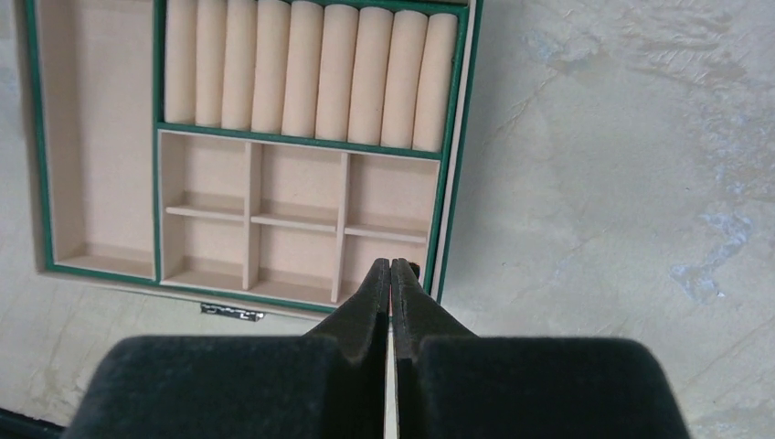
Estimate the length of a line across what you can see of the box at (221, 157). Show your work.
Physical size ~ 22.4 cm
Edge pixels: (30, 157), (461, 157)
Size in pixels = 461 - 30 = 431 px
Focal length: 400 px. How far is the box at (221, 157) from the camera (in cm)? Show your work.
Distance from the camera = focal length * physical size / size in pixels = 400 * 22.4 / 431 = 20.8 cm
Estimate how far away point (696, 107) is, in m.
0.227
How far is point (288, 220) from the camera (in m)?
0.206
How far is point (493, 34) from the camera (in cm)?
22.9
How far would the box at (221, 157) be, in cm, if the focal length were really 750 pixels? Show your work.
Distance from the camera = focal length * physical size / size in pixels = 750 * 22.4 / 431 = 39.0 cm
